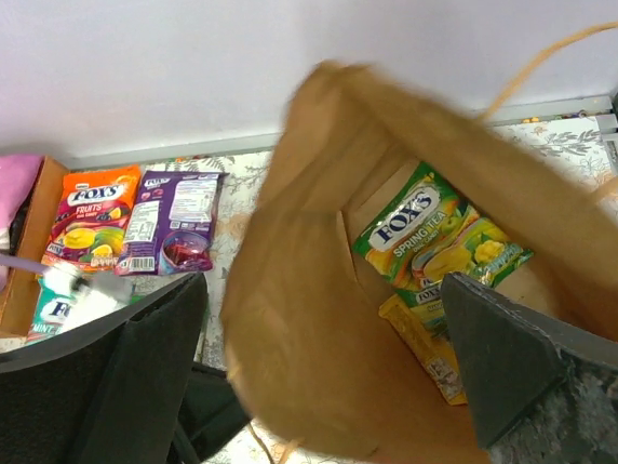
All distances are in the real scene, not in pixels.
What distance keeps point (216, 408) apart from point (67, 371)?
0.287 metres

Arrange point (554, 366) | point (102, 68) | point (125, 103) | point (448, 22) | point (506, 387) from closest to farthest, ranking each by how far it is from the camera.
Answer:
point (554, 366) < point (506, 387) < point (448, 22) < point (102, 68) < point (125, 103)

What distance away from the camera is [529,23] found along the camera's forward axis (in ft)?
1.460

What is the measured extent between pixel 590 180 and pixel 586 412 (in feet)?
1.737

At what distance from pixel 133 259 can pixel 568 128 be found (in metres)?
0.592

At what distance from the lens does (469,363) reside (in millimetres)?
120

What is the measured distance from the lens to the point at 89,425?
7.8 cm

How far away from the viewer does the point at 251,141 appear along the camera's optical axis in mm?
638

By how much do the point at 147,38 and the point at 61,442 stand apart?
1.608ft

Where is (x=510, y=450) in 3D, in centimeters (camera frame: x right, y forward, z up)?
(4.6, 9.4, -4.9)

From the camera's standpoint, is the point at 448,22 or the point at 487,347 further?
the point at 448,22

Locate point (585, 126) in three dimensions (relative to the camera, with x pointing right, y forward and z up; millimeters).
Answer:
(353, 521, 136)

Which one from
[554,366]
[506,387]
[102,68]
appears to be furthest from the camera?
[102,68]

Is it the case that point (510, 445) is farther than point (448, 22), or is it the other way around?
point (448, 22)

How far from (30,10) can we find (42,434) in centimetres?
51.4

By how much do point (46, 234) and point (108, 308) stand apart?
424 mm

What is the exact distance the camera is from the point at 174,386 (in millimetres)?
119

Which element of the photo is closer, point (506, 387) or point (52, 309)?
point (506, 387)

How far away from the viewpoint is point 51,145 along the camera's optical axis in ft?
2.181

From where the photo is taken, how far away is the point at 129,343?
0.093 m

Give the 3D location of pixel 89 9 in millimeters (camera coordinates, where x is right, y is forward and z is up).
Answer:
(-225, 435, 228)

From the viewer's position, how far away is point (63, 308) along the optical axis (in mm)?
574

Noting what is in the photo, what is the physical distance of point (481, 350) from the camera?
0.111m
